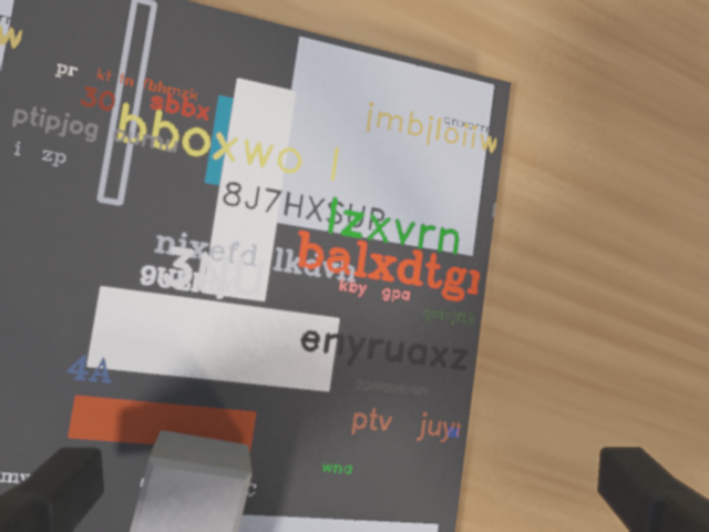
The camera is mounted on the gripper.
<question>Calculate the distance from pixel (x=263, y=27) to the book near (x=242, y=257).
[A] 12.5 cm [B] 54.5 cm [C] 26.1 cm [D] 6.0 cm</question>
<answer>D</answer>
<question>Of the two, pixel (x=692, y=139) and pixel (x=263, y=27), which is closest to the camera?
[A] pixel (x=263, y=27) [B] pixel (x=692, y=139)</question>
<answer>A</answer>
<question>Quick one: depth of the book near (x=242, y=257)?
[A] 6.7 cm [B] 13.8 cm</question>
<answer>B</answer>
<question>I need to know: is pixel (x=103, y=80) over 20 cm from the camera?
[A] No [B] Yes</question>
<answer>A</answer>
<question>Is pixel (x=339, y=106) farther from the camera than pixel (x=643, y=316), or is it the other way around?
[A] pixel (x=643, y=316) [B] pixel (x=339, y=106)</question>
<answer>A</answer>
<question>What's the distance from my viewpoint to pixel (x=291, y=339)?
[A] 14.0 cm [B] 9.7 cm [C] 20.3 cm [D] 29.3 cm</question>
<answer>A</answer>
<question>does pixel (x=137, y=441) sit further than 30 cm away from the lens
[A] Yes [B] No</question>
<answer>B</answer>
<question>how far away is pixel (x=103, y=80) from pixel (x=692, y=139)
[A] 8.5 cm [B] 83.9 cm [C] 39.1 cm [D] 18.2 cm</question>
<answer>D</answer>
